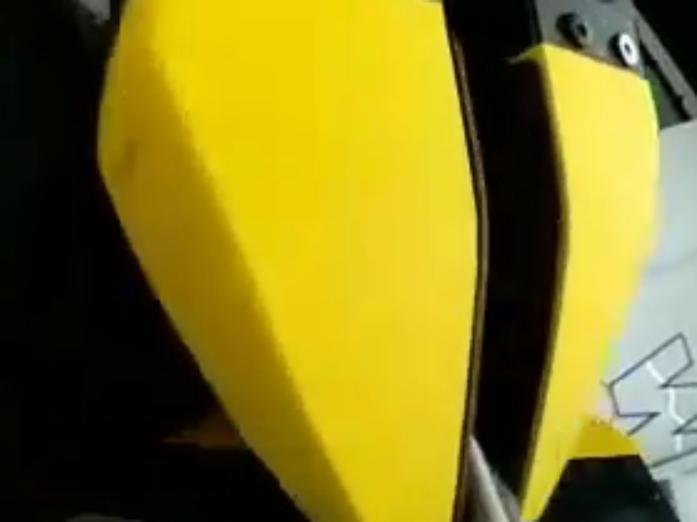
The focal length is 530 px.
1. What's the distance to the surface at <675, 410> from the camera position?
2.16 meters.
2. Seen from the camera, which is farther off, the surface at <675, 498> or the surface at <688, 383>?
The surface at <688, 383>.
3. Please report the distance between the lens and the surface at <663, 246>.
2.27 meters.
4. Find the distance between the surface at <693, 146> and the camera.
2.35 meters.
5. Please tell me the depth of the surface at <690, 353> as seen from the camera.
2.22 meters.
6. How far is the surface at <685, 288> from where the picture was taken?
2.33 meters.
